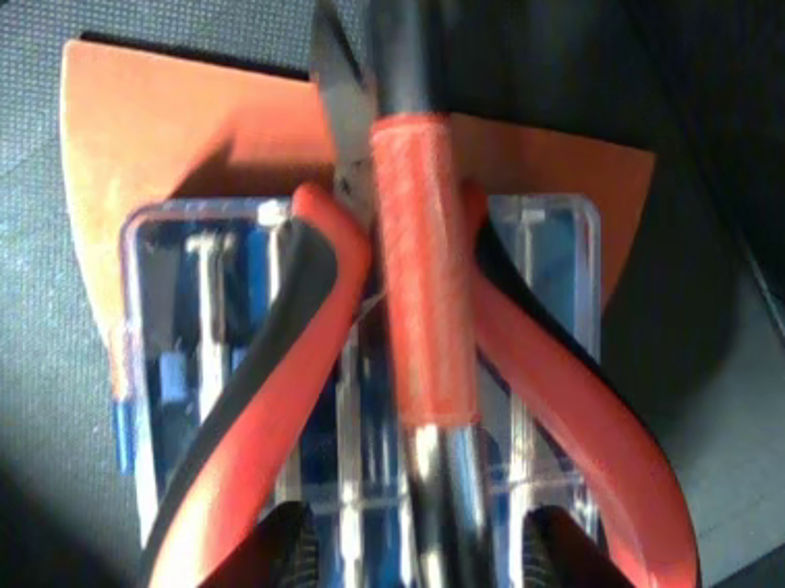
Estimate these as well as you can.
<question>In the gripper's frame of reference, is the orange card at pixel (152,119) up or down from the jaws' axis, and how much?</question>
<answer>up: 5.3 centimeters</answer>
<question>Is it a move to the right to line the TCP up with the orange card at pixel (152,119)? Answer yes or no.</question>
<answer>no</answer>
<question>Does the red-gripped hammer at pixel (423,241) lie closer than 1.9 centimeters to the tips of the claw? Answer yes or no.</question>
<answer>no</answer>
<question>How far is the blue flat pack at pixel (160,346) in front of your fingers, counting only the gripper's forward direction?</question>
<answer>1 centimeter</answer>
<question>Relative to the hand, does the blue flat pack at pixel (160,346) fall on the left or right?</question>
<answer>left</answer>
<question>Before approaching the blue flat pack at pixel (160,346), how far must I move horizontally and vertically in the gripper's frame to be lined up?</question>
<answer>left: 3.5 centimeters, then up: 2.6 centimeters</answer>
